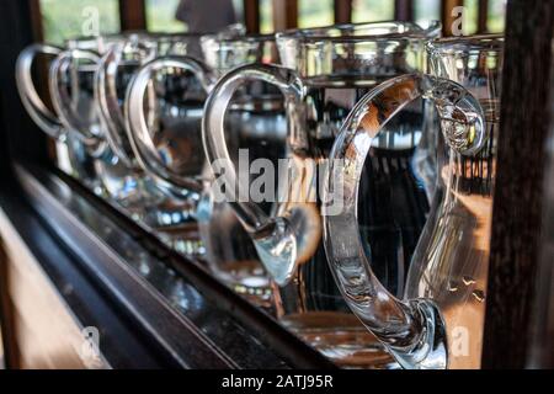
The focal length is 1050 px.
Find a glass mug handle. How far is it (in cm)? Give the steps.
Pixel: (342, 223)
Endpoints: (382, 341), (404, 75)
Size in pixels = sqrt((404 - 382)**2 + (341 - 75)**2) = 267 px
True size ~ 9.6 cm
Depth = focal length * true size / size in pixels = 1050 * 9.6 / 267 = 37.8 cm
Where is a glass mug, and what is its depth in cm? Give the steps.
Pixel: (307, 150)
Endpoints: (299, 335), (324, 27)
Size in pixels = sqrt((324 - 299)**2 + (335 - 27)**2) = 309 px
True size ~ 13.9 cm
Depth = focal length * true size / size in pixels = 1050 * 13.9 / 309 = 47.2 cm
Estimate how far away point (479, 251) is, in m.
0.378
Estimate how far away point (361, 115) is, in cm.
37.3
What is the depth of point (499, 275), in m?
0.293
